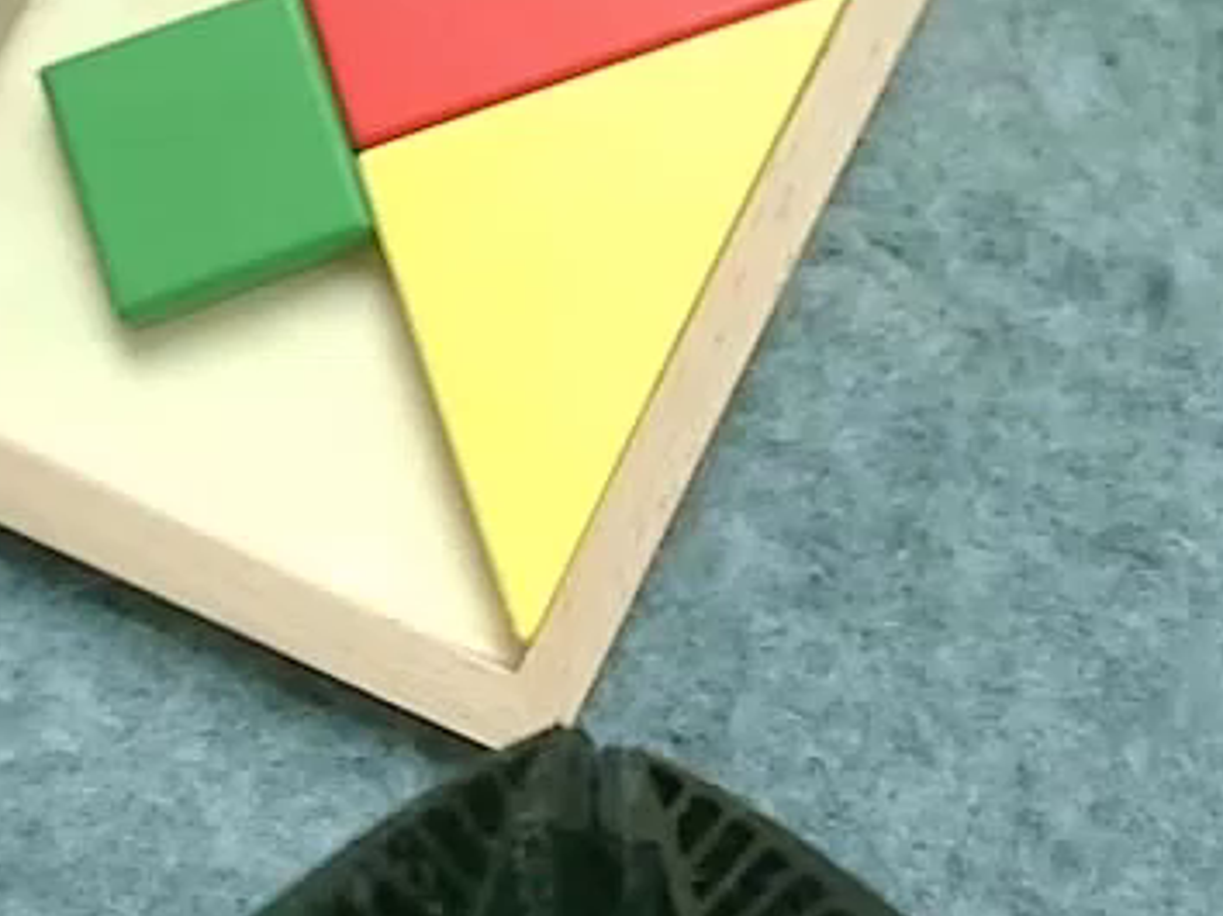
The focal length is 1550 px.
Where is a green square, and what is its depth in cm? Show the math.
Location: (198, 126)
Edge pixels: (165, 25), (251, 284)
Size in the image = √((251 - 165)² + (284 - 25)²) = 273 px
True size ≈ 3.6 cm
Depth = focal length × true size / size in the image = 1550 × 3.6 / 273 = 20.4 cm
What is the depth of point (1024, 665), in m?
0.212
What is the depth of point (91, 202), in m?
0.202
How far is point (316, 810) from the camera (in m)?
0.209
